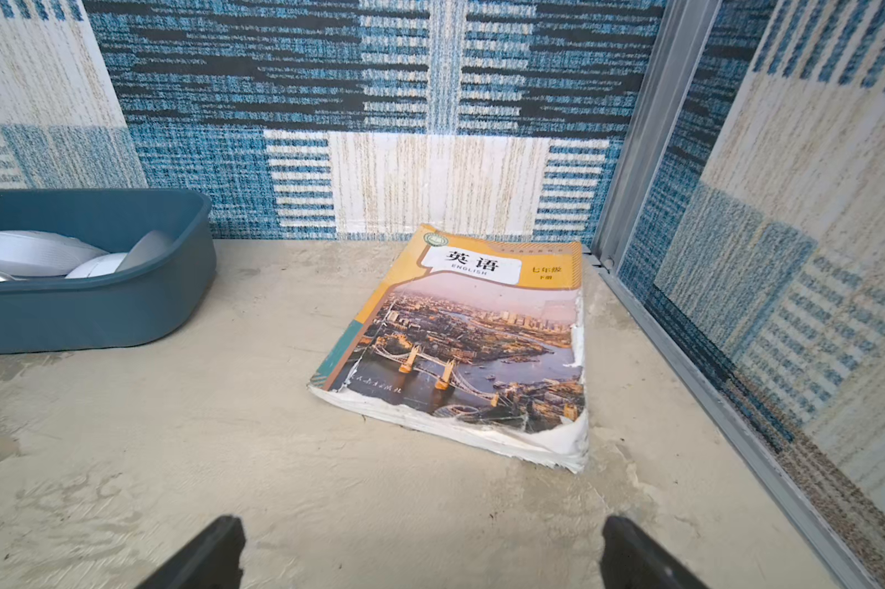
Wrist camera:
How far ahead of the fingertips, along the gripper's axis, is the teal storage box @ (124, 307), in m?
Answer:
0.189 meters ahead.
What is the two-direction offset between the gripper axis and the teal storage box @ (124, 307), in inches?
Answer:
It's 8.8 inches left and 0.9 inches down.
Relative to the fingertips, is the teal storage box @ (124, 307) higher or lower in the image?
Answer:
The teal storage box @ (124, 307) is higher in the image.
